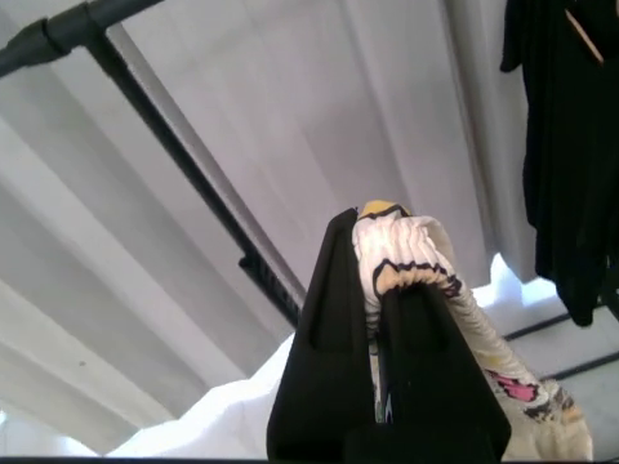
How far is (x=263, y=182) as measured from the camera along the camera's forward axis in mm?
936

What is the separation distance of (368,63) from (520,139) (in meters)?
0.379

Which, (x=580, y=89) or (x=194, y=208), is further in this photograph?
(x=194, y=208)

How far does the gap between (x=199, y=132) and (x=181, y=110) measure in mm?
54

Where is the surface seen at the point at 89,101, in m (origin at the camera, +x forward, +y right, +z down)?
(0.775, -0.400, -0.239)

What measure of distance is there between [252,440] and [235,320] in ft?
1.133

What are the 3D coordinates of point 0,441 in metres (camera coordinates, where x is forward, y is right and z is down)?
(1.502, -1.087, 0.739)

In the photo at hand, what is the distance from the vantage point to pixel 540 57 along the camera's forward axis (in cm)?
53.8

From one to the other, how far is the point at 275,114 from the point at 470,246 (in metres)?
0.627

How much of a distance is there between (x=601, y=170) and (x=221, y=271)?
0.882 m

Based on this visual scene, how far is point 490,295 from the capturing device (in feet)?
3.988

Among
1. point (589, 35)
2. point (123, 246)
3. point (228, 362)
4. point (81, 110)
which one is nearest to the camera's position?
point (589, 35)

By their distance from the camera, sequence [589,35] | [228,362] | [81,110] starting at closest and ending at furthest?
[589,35] → [81,110] → [228,362]

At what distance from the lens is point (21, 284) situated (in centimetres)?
101.7

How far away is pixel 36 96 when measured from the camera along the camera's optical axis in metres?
0.752

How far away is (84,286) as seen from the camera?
3.502 ft

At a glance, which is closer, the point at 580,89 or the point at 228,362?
the point at 580,89

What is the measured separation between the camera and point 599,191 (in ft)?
1.971

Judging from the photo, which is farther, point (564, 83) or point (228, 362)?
point (228, 362)

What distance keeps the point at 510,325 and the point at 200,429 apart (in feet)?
3.164

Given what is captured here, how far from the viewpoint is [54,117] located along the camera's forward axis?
2.568ft

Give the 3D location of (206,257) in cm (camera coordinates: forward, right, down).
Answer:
(109.1, -26.2, 6.5)

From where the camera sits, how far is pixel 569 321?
43.39 inches
